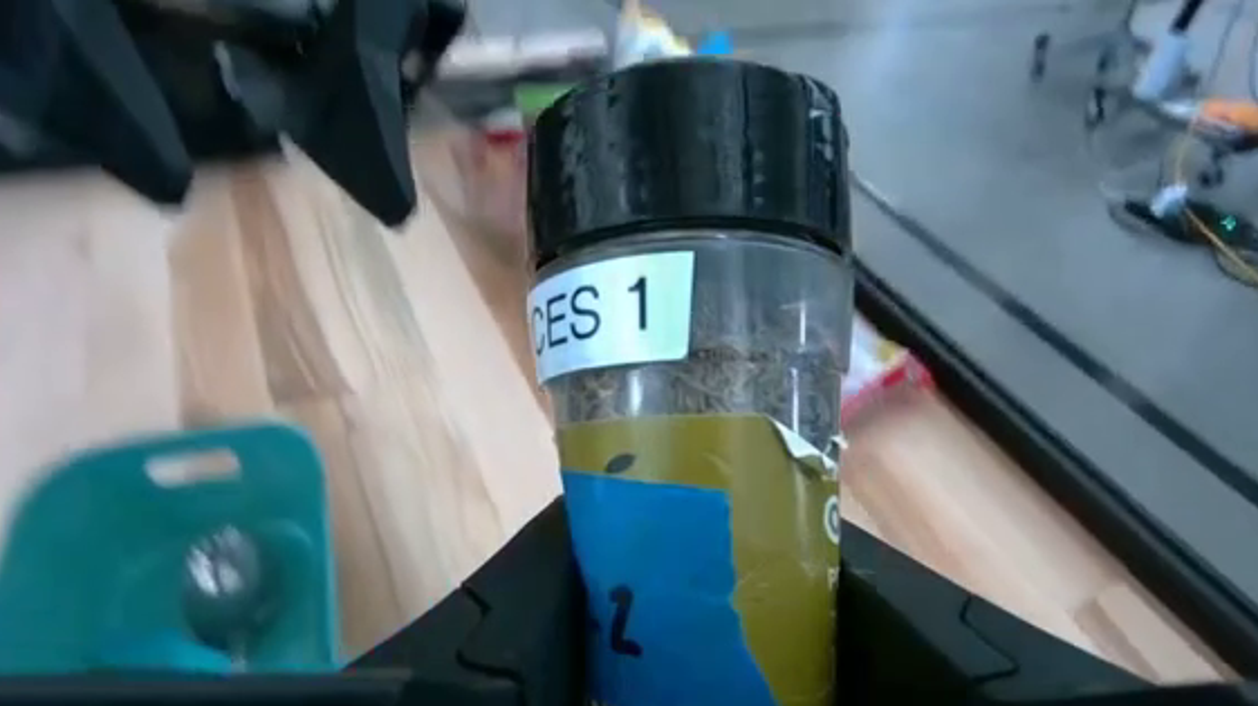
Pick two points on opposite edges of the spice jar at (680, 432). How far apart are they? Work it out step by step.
True span ~ 3.3 cm
Endpoints: (554, 432), (839, 432)
Apparent span = 839 - 554 = 285 px
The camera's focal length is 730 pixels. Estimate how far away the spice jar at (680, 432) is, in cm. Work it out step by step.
Distance = focal length * true span / apparent span = 730 * 3.3 / 285 = 8.5 cm
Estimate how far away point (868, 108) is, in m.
3.044
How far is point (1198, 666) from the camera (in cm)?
32.0
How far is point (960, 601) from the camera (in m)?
0.071
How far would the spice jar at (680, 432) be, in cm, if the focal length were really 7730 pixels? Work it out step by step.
Distance = focal length * true span / apparent span = 7730 * 3.3 / 285 = 89.5 cm
